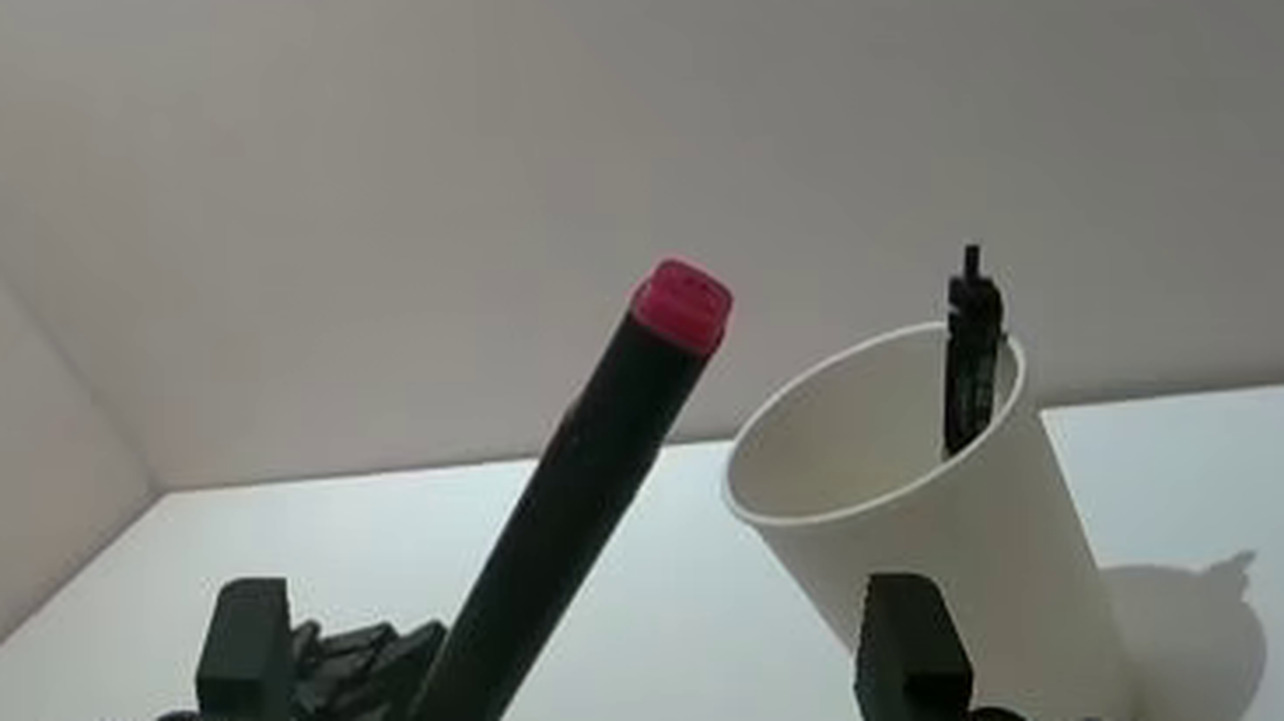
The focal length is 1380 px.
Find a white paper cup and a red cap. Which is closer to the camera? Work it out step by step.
White paper cup: at (837, 474), depth ≈ 40.8 cm
Red cap: at (680, 306), depth ≈ 18.8 cm
Comparison: 18.8 < 40.8
Closer: red cap
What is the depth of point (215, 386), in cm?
95.9
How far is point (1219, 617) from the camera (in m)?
0.399
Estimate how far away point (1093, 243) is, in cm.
48.9
